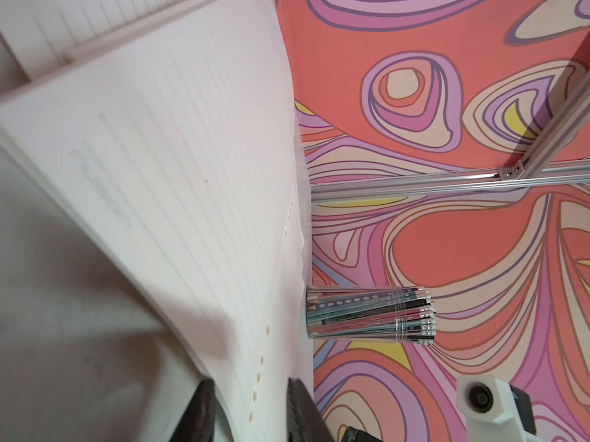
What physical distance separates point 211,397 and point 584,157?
877 mm

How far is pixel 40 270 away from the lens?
2.08 inches

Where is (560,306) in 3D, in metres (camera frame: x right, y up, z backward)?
(0.470, -0.145, -0.613)

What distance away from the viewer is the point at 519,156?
699 mm

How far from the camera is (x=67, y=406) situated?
58 millimetres

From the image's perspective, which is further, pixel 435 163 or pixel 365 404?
pixel 435 163

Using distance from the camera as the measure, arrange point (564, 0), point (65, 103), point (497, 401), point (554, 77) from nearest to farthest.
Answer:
point (65, 103), point (497, 401), point (564, 0), point (554, 77)

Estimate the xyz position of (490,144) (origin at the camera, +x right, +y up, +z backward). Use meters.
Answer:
(0.383, 0.142, -0.666)

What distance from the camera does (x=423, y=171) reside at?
0.737m

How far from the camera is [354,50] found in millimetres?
471

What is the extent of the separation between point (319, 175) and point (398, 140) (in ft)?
0.594

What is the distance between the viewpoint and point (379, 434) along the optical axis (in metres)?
0.553

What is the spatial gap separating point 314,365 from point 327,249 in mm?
242

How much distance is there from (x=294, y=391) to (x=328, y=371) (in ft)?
1.898

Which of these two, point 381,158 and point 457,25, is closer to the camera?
point 457,25

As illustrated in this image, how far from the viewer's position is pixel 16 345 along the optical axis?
0.048m

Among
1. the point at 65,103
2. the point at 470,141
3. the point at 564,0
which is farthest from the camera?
the point at 470,141

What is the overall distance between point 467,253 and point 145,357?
0.712 metres

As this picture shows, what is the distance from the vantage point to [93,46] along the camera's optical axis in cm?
6.2

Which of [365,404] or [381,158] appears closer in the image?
[365,404]

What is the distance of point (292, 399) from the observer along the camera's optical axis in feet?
0.271

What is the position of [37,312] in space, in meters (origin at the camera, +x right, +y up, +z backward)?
(-0.052, -0.017, -0.052)
